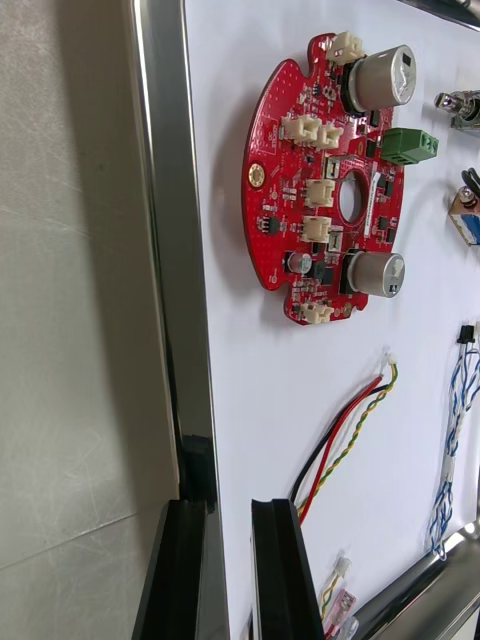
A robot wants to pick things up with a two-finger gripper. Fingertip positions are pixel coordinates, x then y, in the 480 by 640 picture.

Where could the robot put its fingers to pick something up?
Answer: [[248, 34], [409, 185]]

